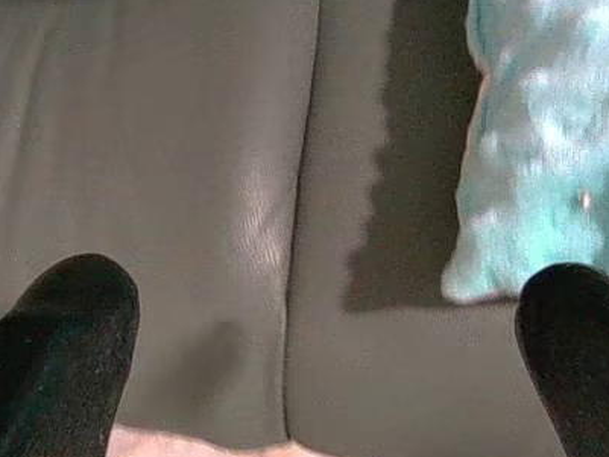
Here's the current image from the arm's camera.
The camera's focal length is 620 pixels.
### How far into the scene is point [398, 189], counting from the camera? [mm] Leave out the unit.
274

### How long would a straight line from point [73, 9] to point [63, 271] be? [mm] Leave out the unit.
291

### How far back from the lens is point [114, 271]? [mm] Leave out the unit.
95

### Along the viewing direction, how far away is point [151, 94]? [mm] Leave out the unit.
301

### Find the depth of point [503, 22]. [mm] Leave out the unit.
227

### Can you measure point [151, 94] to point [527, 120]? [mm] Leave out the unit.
178

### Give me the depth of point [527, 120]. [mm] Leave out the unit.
207

